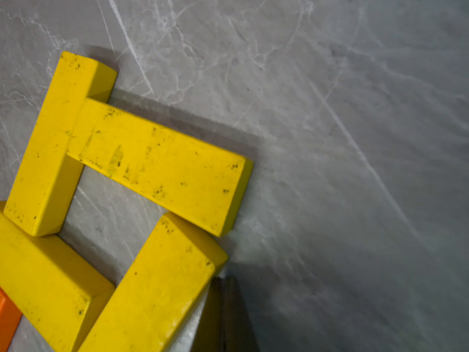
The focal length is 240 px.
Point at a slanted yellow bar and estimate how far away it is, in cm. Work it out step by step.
Position in the image: (180, 258)
Edges: (116, 289), (177, 328)
Size in the image = sqrt((177 - 116)^2 + (328 - 289)^2) = 72 px
Real size: about 3.0 cm
Distance from the camera = focal length * real size / size in the image = 240 * 3.0 / 72 = 10.0 cm
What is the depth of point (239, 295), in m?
0.082
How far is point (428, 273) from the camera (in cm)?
7.8
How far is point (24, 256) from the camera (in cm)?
12.3
